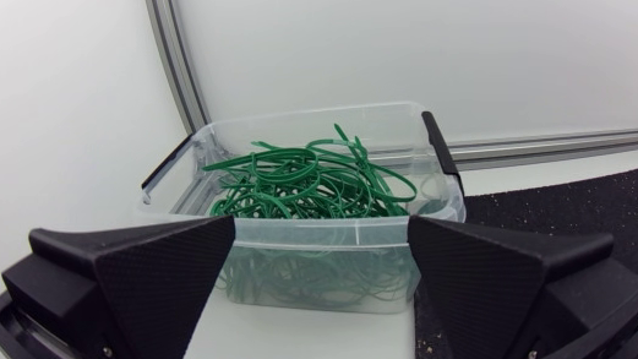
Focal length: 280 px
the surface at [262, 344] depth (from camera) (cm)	27.4
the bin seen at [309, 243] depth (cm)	17.9
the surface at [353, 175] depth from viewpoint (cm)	29.4
